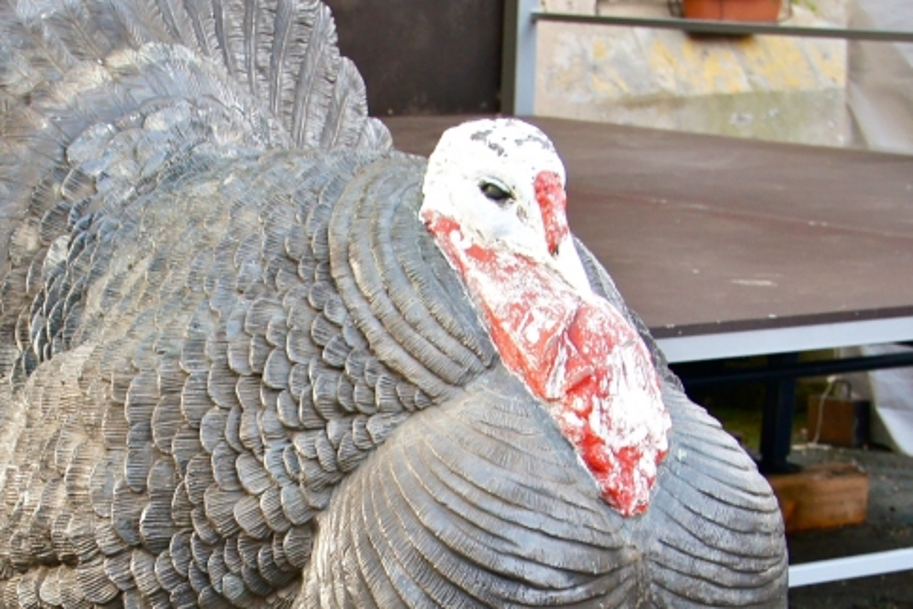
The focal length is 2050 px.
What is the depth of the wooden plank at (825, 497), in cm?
603.9
